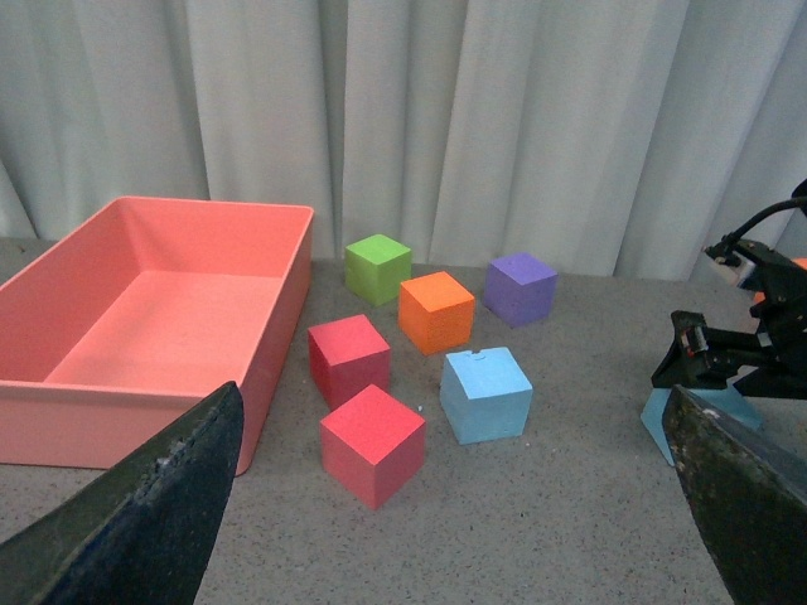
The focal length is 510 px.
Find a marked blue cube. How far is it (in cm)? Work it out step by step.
Pixel: (486, 391)
Opposite edges: (480, 350), (493, 438)
Size in pixels = √((493 - 480)² + (438 - 350)²) = 89 px
Actual size ≈ 7.9 cm
Depth = focal length × actual size / size in pixels = 510 × 7.9 / 89 = 45.3 cm
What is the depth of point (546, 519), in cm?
38.8
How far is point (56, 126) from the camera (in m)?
0.643
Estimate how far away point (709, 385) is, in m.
0.394
